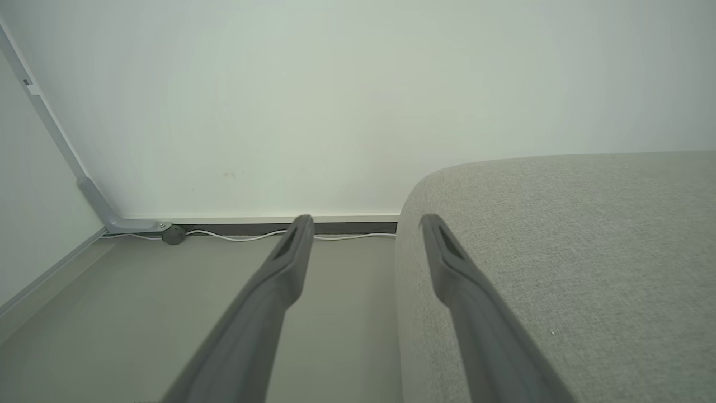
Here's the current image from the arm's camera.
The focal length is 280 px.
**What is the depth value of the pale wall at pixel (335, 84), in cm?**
57.8 cm

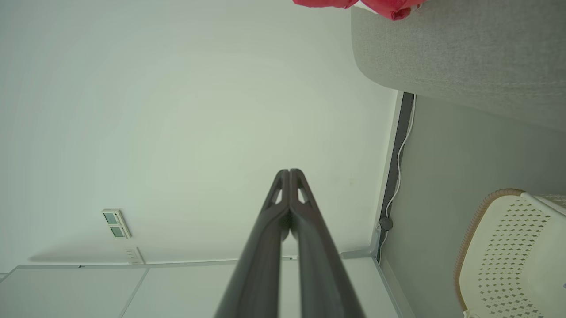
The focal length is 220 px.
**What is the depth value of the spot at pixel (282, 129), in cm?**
82.7 cm

